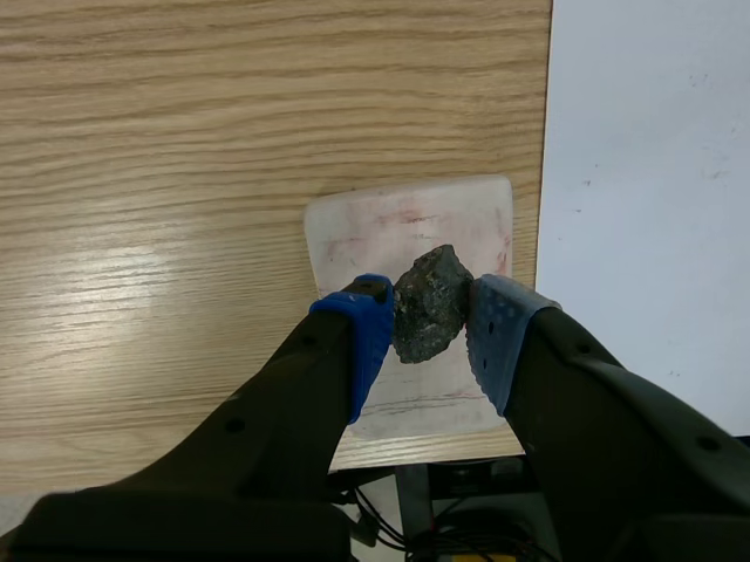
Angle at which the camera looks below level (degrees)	61
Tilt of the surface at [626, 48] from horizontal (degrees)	1
